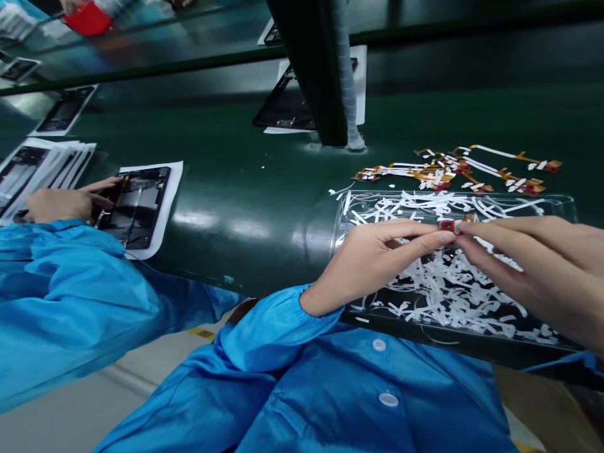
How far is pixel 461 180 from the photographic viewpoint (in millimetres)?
268

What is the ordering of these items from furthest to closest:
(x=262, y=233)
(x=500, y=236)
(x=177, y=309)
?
(x=177, y=309) > (x=262, y=233) > (x=500, y=236)

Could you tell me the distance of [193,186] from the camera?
0.439 m

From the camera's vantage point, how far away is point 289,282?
0.316 metres

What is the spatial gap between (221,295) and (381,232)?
556 millimetres

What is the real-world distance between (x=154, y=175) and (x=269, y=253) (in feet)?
1.251

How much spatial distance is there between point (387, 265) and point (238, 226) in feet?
0.906

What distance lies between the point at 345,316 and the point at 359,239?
17.9cm

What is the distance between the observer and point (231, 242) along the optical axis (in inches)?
14.26

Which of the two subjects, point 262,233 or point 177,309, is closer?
point 262,233

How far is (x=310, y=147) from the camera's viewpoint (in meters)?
0.363

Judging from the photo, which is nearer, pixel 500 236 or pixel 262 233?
pixel 500 236

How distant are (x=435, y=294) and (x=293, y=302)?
17.5cm

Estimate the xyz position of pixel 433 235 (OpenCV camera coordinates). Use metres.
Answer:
(0.111, 0.010, 0.162)

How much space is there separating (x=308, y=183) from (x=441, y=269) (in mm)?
260

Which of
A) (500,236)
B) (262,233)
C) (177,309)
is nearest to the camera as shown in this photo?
(500,236)

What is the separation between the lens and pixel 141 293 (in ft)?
0.995

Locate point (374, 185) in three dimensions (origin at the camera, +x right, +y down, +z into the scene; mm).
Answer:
(114, -84, 307)

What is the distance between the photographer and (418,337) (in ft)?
0.770

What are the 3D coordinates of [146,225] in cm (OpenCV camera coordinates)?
(-32.5, -0.4, 44.8)

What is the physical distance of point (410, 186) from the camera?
0.953ft

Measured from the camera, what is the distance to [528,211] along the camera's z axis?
232mm
